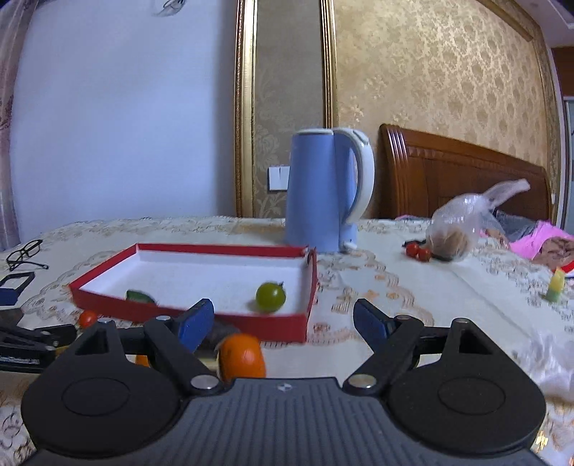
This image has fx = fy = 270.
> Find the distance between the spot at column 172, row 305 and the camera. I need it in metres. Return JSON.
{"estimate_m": 0.312}
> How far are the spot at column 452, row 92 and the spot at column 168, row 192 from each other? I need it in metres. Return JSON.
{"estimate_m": 1.555}
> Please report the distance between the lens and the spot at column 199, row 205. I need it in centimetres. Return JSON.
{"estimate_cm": 108.1}
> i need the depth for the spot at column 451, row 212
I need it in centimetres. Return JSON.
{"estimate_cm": 41.1}
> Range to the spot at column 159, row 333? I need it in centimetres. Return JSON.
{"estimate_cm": 7.9}
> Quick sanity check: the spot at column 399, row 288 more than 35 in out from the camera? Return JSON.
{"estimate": false}
